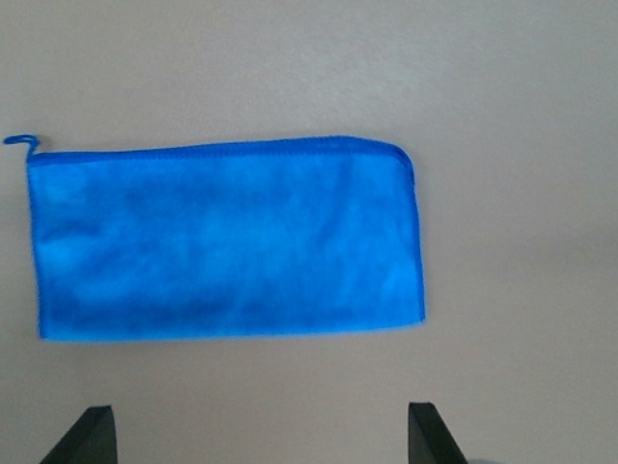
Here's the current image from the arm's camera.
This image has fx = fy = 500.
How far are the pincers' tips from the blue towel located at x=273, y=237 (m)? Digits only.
0.218
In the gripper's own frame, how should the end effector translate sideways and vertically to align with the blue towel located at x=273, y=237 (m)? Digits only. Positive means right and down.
[-0.004, -0.031]
